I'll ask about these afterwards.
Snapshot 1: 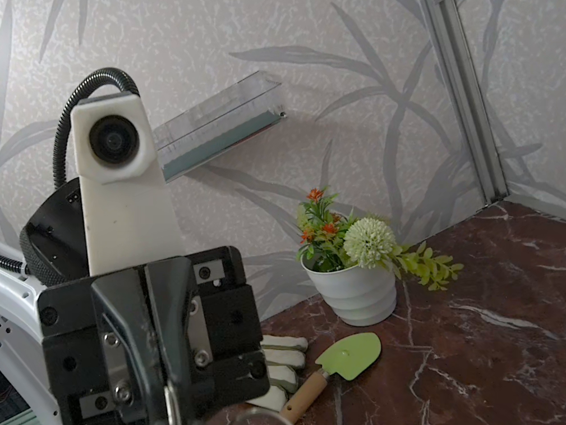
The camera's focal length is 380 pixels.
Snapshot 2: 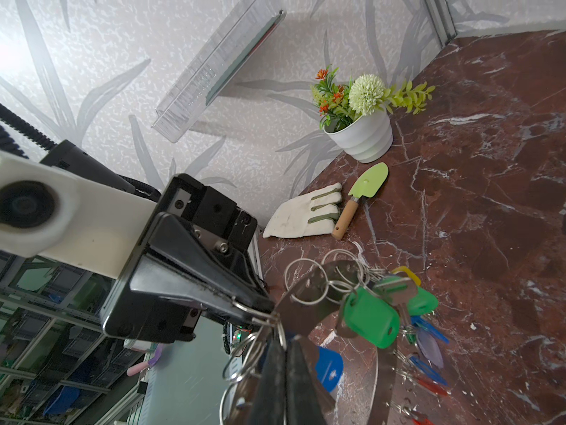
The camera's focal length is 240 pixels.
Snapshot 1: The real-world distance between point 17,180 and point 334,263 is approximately 24.0 in.
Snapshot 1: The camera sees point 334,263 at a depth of 25.4 in.
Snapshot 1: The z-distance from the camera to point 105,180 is 6.0 in.
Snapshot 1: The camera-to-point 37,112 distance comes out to 24.6 in.
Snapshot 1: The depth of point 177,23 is 25.8 in.
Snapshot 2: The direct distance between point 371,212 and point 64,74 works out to 28.7 in.
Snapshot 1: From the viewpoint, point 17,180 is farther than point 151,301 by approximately 20.2 in.
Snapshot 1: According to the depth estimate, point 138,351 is 4.2 in from the camera.
